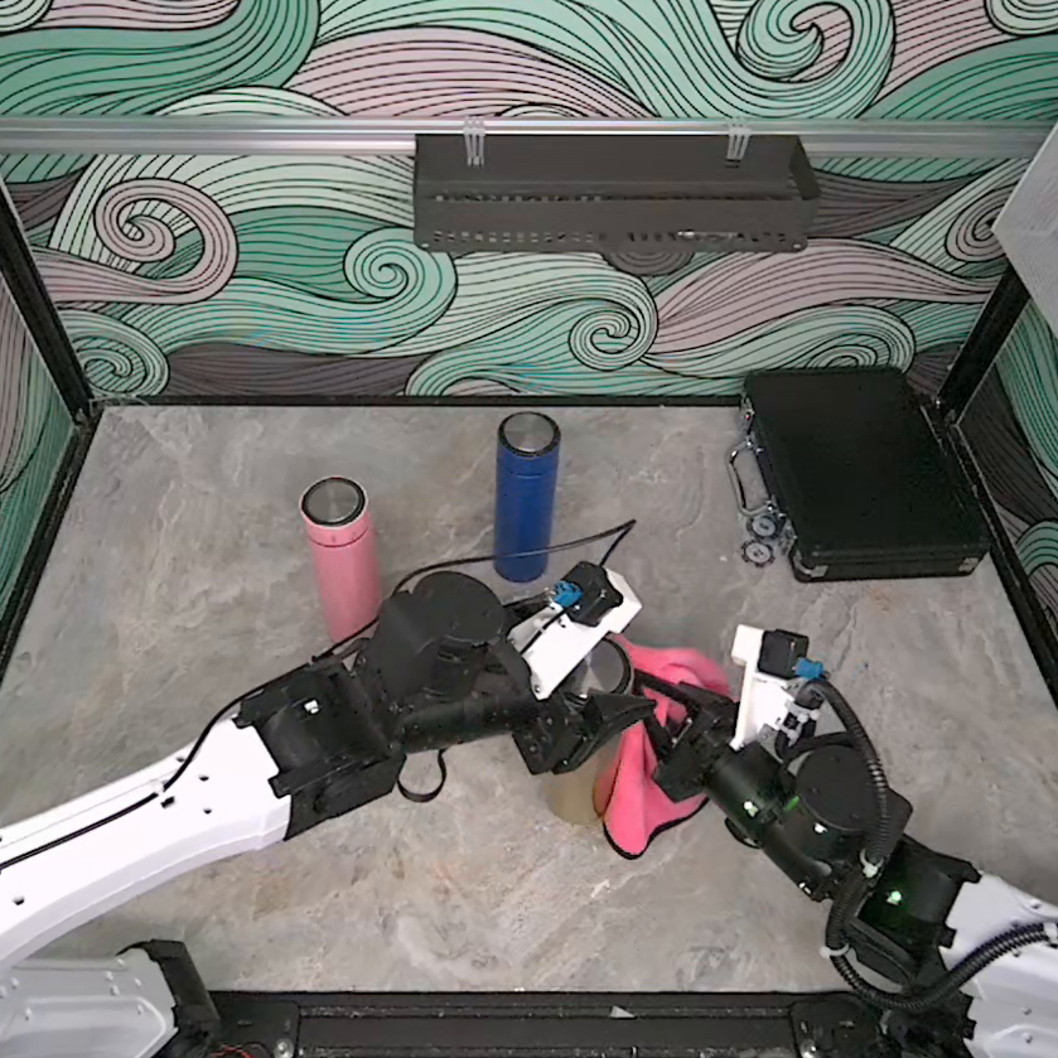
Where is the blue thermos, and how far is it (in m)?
(525, 441), 0.901 m
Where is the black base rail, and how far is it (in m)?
(285, 1047), 0.744 m
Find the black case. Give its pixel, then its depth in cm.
(825, 439), 115.3 cm
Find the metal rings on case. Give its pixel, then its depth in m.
(752, 483), 1.146 m
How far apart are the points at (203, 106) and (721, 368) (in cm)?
72.2
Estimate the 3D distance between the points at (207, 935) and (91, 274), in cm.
77.2
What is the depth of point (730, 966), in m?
0.796
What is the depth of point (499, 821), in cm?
87.6
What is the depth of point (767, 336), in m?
1.214
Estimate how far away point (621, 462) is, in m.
1.177
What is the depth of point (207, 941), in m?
0.809
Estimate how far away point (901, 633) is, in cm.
101.2
